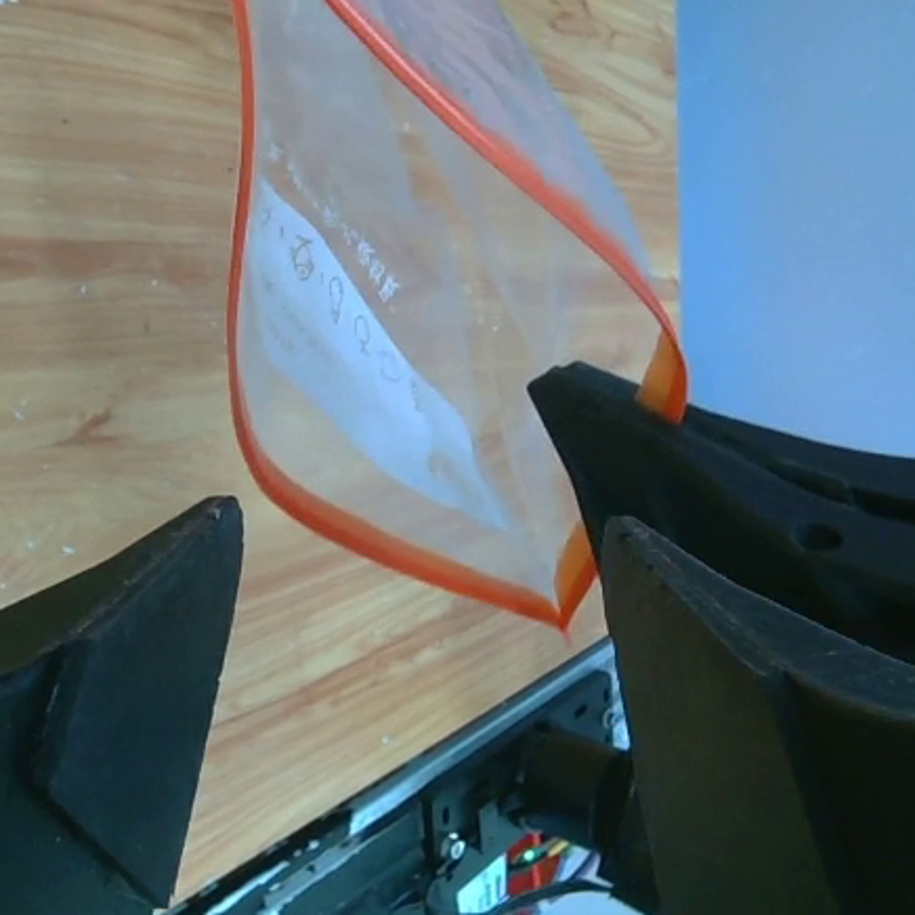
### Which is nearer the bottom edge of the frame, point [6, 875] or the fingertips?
point [6, 875]

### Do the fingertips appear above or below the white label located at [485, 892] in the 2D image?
above

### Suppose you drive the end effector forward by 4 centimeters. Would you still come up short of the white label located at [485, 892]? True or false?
false

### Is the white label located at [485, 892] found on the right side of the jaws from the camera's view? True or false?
true

